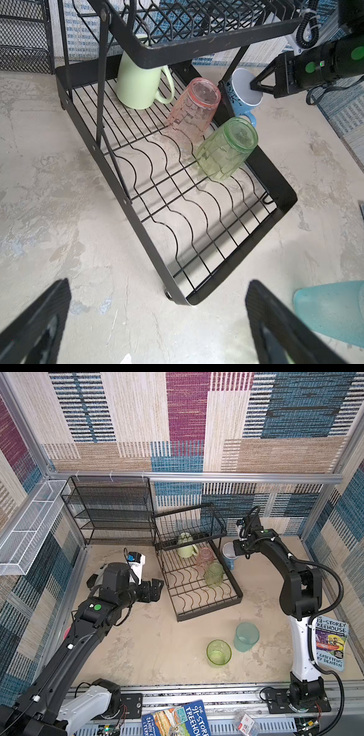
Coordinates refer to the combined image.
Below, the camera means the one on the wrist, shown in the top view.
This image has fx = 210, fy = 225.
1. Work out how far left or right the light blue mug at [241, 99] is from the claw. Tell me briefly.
16.3 cm to the right, more or less.
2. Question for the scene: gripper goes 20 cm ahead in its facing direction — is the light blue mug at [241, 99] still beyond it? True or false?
True
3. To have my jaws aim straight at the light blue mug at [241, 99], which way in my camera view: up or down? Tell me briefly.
Up, in the image.
